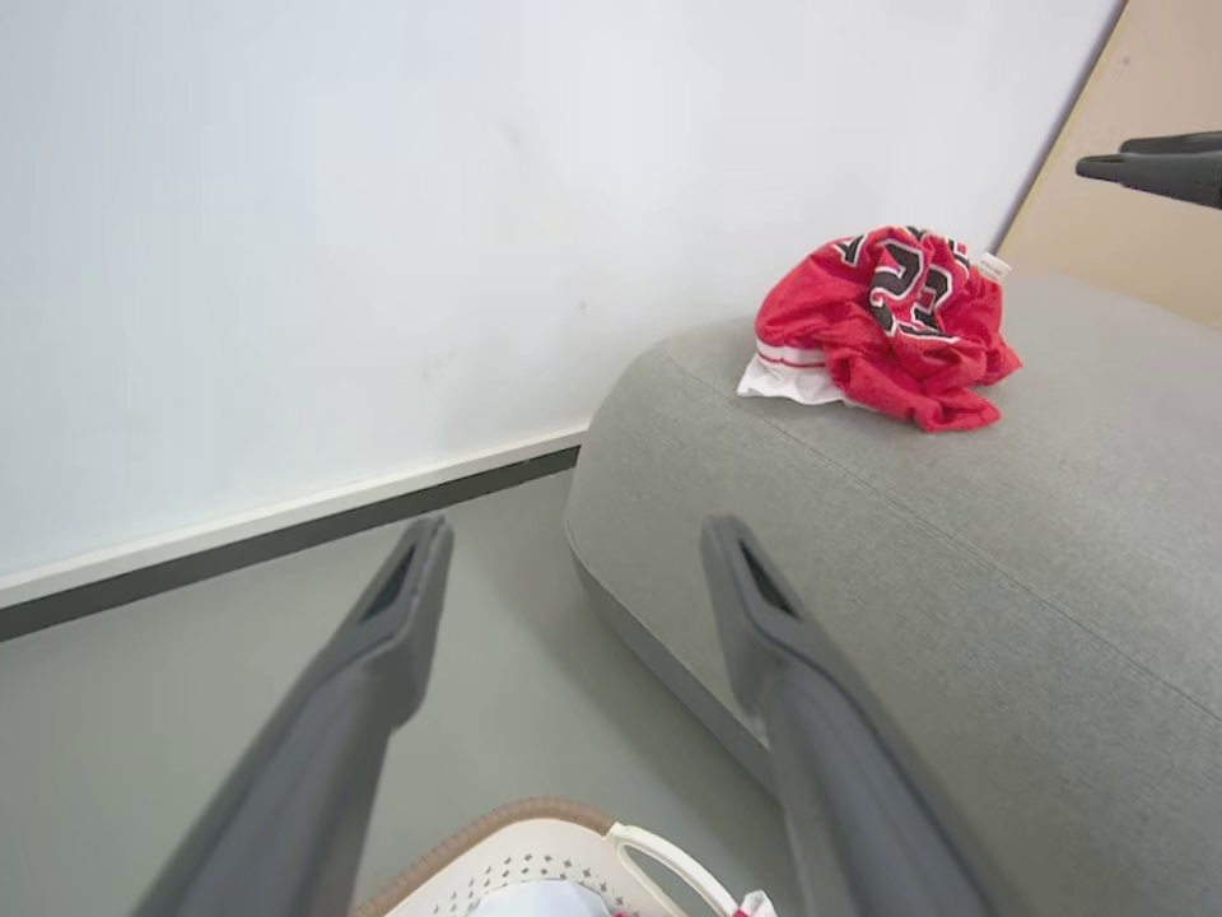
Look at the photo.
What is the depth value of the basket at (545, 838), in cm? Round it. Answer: About 38 cm.
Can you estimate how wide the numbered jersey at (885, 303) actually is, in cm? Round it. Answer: Somewhere near 13 cm.
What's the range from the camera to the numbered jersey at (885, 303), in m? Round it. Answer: About 0.42 m.
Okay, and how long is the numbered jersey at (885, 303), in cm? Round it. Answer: I'd guess 19 cm.
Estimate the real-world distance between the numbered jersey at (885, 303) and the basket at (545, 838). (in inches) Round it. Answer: 16 in or so.
